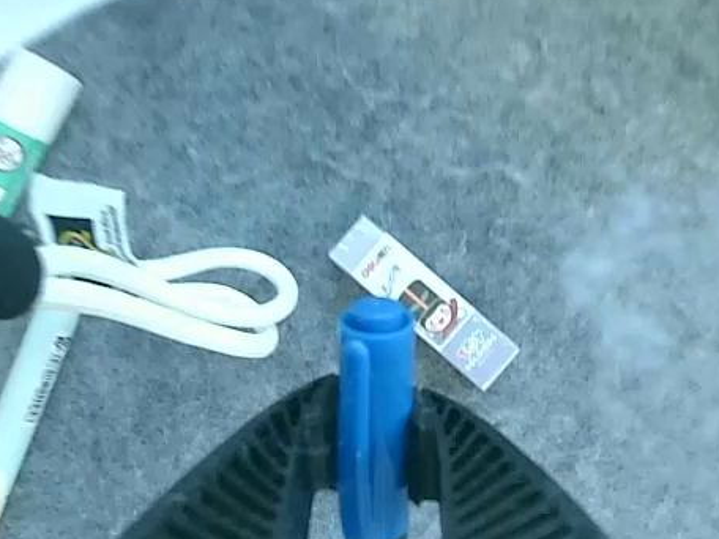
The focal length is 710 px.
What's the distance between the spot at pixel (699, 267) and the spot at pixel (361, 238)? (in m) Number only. 0.105
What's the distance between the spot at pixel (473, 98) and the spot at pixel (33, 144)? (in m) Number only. 0.137
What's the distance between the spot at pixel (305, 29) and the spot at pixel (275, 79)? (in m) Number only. 0.019
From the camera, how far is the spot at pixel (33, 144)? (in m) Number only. 0.227
